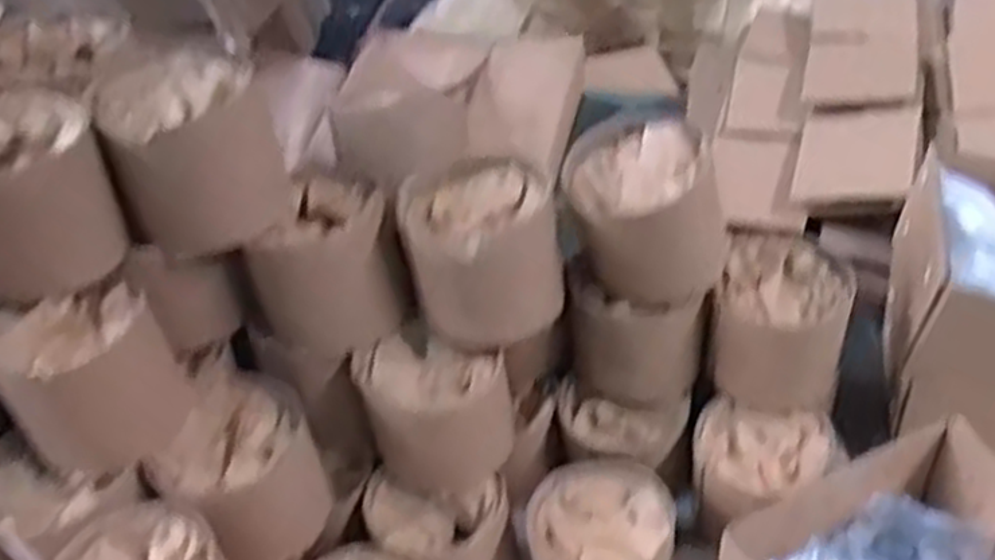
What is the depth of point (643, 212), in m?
0.59
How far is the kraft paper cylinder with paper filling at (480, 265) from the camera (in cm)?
62.3
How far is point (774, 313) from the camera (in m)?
0.64
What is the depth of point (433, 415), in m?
0.61
